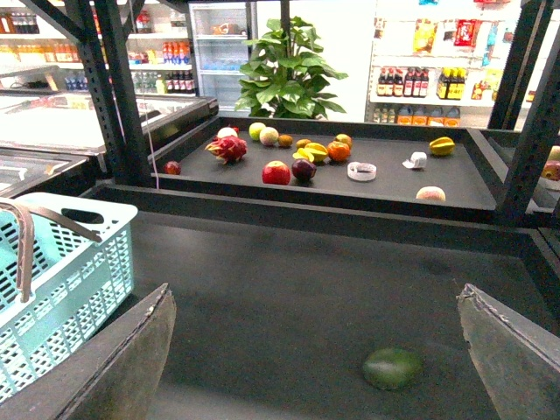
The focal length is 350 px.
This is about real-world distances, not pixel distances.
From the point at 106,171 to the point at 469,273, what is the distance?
1.041m

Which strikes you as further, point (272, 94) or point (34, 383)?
point (272, 94)

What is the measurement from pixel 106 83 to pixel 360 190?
2.603 feet

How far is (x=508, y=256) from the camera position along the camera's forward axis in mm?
803

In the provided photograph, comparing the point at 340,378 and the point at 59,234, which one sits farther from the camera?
the point at 59,234

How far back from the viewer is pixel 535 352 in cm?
7.2

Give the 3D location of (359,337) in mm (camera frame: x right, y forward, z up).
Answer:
(140, 619, -219)

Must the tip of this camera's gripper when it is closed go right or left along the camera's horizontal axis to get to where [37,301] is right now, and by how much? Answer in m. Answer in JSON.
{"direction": "left", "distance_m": 0.318}

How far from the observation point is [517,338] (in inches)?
3.01

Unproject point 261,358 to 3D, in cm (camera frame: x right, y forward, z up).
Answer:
(-3.3, 58.8, -24.4)

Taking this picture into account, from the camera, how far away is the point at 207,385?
0.548 meters

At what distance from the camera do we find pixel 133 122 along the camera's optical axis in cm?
99.8

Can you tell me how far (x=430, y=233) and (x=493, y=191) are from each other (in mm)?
373

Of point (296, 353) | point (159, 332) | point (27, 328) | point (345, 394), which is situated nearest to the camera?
point (159, 332)

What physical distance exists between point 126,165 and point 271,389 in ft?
2.662

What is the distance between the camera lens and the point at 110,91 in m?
0.944

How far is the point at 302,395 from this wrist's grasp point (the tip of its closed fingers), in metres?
0.498

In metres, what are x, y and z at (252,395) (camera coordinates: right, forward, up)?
(-0.043, 0.531, -0.279)

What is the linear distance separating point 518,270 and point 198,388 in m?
0.704

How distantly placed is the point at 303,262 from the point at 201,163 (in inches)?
27.72

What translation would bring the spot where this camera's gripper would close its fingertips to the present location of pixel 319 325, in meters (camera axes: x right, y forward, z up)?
(0.065, 0.545, -0.183)

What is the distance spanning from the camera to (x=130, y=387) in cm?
7.6

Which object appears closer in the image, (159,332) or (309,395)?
(159,332)

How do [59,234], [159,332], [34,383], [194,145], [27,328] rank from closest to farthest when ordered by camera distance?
1. [34,383]
2. [159,332]
3. [27,328]
4. [59,234]
5. [194,145]

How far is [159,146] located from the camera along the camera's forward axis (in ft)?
4.381

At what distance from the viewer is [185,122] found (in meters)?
1.461

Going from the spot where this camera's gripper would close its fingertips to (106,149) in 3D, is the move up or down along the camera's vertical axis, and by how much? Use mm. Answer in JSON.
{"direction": "up", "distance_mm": 215}
